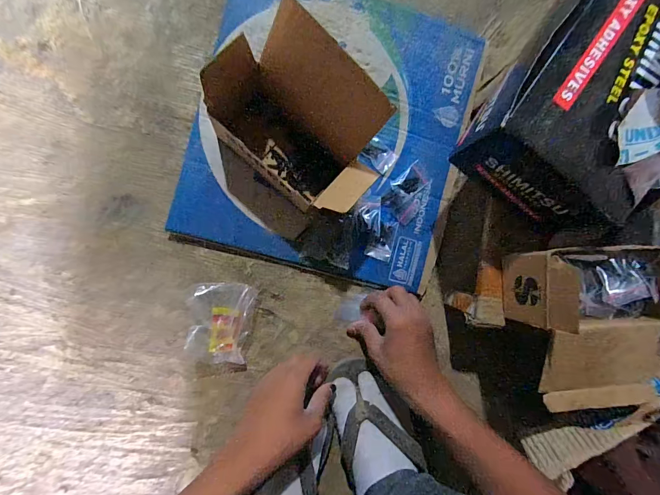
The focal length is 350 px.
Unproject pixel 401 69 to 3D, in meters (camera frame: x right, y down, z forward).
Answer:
(0.091, -0.221, 0.437)

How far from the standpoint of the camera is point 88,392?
40.4 centimetres

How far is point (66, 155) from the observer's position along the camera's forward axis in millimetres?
407

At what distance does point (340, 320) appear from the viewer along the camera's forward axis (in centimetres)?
43.4

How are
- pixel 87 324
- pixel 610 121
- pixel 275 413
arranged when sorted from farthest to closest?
pixel 87 324 > pixel 275 413 > pixel 610 121

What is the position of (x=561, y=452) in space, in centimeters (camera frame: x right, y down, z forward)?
(25.2, 22.4, 35.1)

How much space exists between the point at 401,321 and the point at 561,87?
25.8cm

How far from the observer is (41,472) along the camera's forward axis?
39.5 cm

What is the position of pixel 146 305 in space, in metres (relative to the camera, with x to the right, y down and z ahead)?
(-0.213, 0.070, 0.416)

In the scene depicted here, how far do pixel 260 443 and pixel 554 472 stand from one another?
1.030 ft

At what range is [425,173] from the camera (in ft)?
1.46

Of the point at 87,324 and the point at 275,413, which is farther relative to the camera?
the point at 87,324

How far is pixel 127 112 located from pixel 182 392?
0.33m

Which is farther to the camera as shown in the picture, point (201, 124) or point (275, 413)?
point (201, 124)

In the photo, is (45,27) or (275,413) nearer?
(275,413)

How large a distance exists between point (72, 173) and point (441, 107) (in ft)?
1.45

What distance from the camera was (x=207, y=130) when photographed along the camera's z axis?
40.6cm

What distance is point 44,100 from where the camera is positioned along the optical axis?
0.40 m

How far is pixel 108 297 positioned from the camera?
0.41 meters

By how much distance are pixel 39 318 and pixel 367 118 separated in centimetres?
41.2

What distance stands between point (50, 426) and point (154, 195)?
28.4 centimetres

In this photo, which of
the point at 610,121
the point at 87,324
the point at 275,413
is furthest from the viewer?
the point at 87,324

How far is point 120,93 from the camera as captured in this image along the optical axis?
414 mm
